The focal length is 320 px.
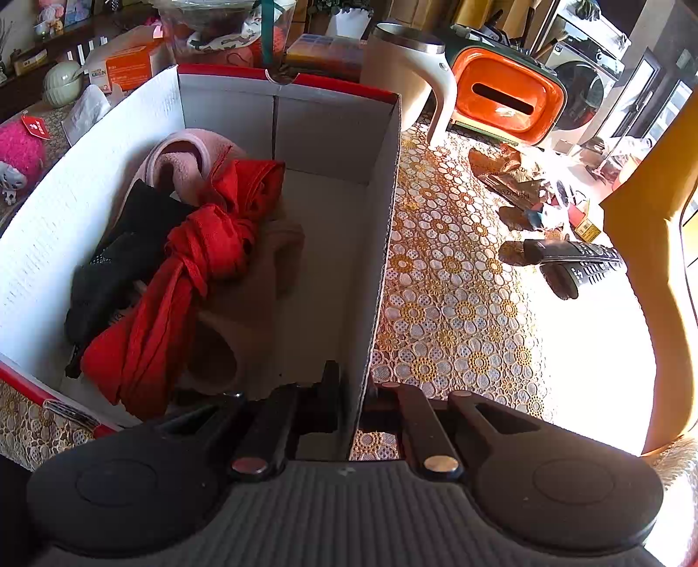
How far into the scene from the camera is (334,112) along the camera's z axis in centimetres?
24.8

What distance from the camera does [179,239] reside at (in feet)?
0.501

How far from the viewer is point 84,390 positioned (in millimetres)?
155

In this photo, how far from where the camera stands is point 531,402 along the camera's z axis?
0.231 m

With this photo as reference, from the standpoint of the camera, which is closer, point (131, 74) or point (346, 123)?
point (346, 123)

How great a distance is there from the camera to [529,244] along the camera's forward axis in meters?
0.304

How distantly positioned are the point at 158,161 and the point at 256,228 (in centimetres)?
10.2

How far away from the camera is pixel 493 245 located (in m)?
0.311

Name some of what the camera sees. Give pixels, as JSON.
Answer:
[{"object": "box", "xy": [384, 218]}]

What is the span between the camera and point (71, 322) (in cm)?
15.9

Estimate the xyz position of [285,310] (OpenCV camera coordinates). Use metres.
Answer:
(-0.044, 0.014, 0.230)

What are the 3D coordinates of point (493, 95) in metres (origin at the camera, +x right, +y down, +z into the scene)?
(0.204, -0.272, 0.360)

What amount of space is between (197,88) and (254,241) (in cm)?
18.3

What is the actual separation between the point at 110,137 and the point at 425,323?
0.943 feet

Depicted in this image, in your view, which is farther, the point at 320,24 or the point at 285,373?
the point at 320,24

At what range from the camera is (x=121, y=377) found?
0.124m

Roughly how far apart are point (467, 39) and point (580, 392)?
0.433 metres

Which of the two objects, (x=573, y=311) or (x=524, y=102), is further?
(x=524, y=102)
